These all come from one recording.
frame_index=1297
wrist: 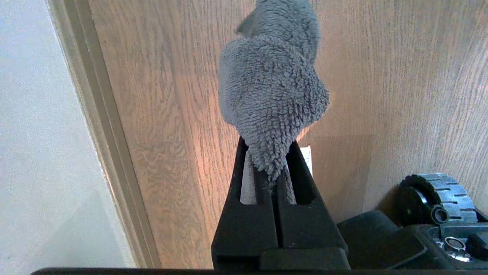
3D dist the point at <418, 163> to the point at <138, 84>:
57.5 centimeters
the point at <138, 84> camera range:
44.5 centimeters
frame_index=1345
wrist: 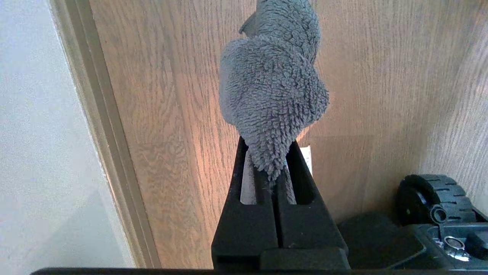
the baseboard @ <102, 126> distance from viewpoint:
42.1 centimeters
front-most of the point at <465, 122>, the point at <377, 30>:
the point at <377, 30>
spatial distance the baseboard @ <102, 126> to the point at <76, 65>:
10.2 centimeters
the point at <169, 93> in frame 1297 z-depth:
45.3 centimeters
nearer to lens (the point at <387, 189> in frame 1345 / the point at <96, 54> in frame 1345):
the point at <96, 54> in frame 1345
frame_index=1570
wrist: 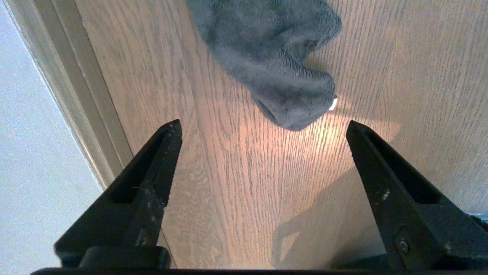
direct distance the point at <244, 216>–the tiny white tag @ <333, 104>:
26.9 centimeters
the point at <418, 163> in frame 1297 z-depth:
51.2 centimeters
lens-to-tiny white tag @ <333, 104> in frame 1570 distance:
34.0 centimeters
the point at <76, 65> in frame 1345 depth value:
37.0 centimeters
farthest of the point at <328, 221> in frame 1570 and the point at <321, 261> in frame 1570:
the point at <321, 261> in frame 1570
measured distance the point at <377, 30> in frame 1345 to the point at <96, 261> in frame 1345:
61.6 centimeters
